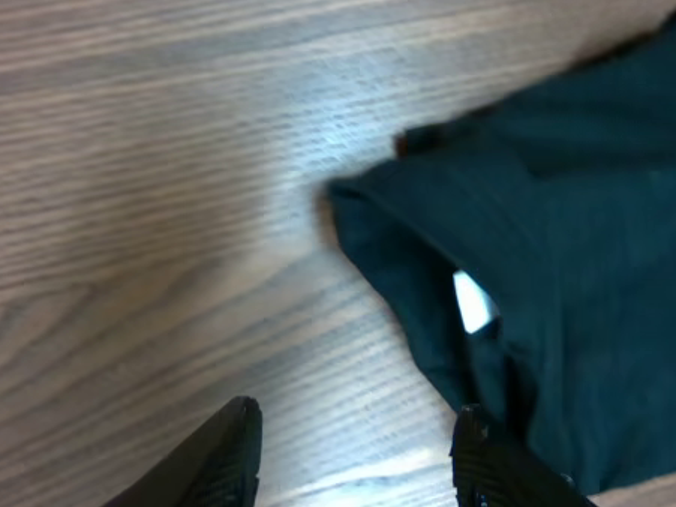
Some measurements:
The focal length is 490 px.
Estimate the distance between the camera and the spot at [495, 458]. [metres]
0.07 m
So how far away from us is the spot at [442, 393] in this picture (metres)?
0.24 m
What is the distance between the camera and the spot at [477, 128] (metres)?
0.22 m
